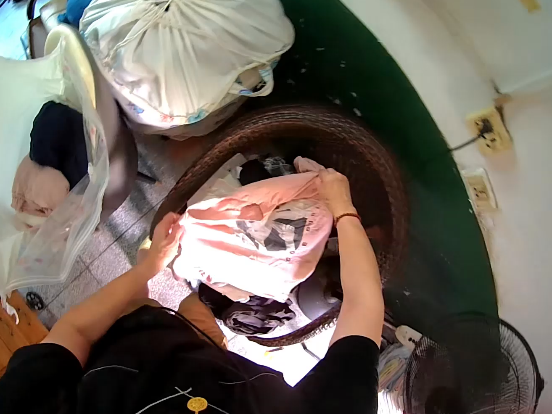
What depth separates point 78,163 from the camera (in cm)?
51.5

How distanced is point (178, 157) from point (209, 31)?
83.3cm

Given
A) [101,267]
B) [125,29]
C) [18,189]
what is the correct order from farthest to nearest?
1. [101,267]
2. [18,189]
3. [125,29]

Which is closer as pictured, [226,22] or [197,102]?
[226,22]

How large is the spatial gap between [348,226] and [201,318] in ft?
1.44

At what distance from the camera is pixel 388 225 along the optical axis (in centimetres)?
66.5

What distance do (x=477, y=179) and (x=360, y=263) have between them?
0.38 metres

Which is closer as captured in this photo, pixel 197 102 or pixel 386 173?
pixel 197 102

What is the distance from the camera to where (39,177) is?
1.538 ft

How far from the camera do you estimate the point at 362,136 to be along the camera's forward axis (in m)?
0.62

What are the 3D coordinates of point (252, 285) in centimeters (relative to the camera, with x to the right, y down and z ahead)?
(-6.5, 22.6, 71.7)

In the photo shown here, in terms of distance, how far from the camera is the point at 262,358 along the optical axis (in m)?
1.24

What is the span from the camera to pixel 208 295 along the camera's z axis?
0.77m

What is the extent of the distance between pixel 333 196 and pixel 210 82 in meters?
0.36

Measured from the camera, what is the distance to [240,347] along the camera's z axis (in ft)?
4.27

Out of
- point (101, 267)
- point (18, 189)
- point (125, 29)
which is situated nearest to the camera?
point (125, 29)

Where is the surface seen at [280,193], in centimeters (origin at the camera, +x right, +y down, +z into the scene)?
(1.0, -3.3, 62.1)

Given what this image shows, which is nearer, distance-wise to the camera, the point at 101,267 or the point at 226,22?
the point at 226,22

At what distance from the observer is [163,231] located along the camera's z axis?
17.72 inches

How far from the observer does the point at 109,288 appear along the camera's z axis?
0.35 meters

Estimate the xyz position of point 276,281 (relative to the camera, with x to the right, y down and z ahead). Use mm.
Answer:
(4, 216, 733)

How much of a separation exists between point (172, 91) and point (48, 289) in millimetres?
1424

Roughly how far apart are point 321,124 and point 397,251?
0.41m
